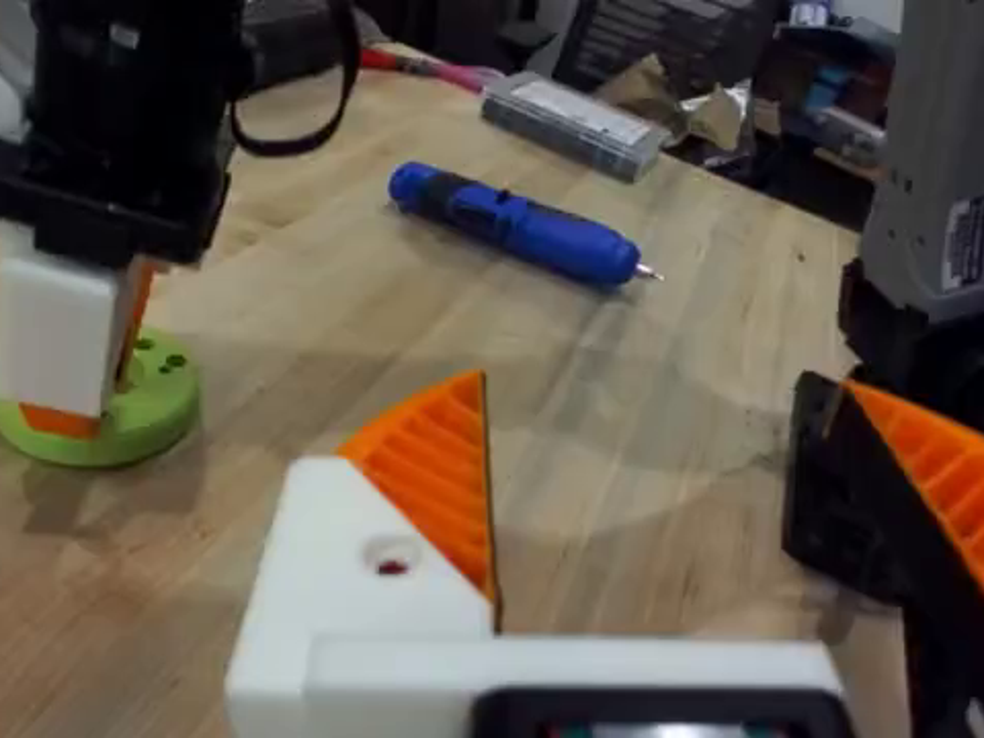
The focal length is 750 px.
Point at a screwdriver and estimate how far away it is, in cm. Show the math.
Position in the image: (515, 224)
Endpoints: (390, 182), (655, 276)
Apparent size = sqrt((655 - 390)**2 + (276 - 182)**2) = 281 px
True size ~ 22.8 cm
Depth = focal length * true size / apparent size = 750 * 22.8 / 281 = 60.9 cm
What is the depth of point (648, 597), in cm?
36.0
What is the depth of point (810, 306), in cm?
67.5
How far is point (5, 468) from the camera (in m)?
0.320
